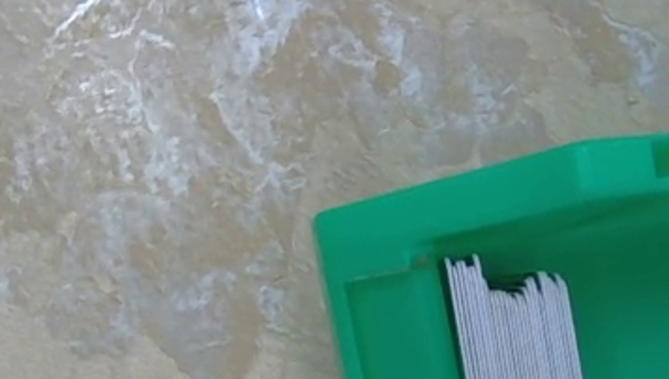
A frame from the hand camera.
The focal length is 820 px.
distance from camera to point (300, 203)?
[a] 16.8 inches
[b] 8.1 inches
[b] 8.1 inches
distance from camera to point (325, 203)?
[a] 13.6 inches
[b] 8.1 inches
[b] 8.1 inches
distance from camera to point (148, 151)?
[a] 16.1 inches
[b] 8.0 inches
[b] 8.0 inches
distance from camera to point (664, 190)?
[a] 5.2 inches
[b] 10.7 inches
[a] 5.2 inches
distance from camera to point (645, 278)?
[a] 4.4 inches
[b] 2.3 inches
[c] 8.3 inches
[c] 8.3 inches
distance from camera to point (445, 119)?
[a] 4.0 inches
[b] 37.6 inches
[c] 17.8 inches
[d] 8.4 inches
[d] 8.4 inches
